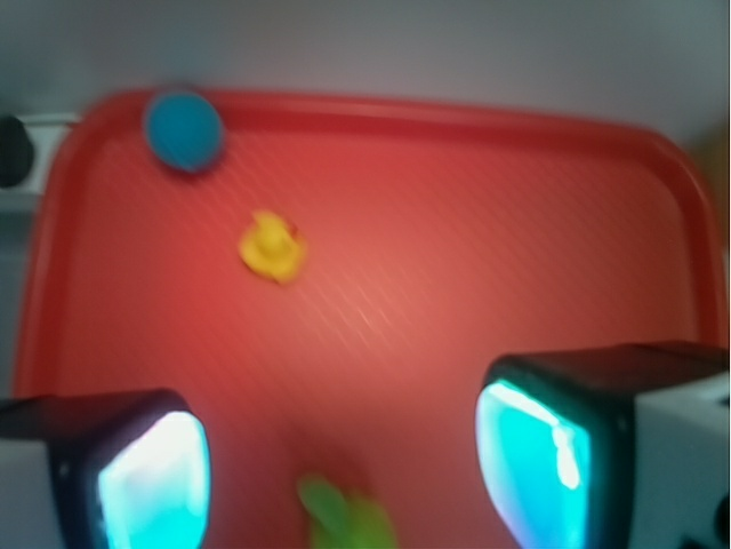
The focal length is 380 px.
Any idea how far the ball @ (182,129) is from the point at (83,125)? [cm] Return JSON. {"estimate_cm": 7.1}
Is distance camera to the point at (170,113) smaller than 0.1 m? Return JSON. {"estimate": false}
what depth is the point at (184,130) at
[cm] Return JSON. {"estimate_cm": 20.7}
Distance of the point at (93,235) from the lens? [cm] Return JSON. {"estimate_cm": 21.9}
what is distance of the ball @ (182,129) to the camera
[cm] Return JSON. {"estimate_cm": 20.7}
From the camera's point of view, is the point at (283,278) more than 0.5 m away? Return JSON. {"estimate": false}
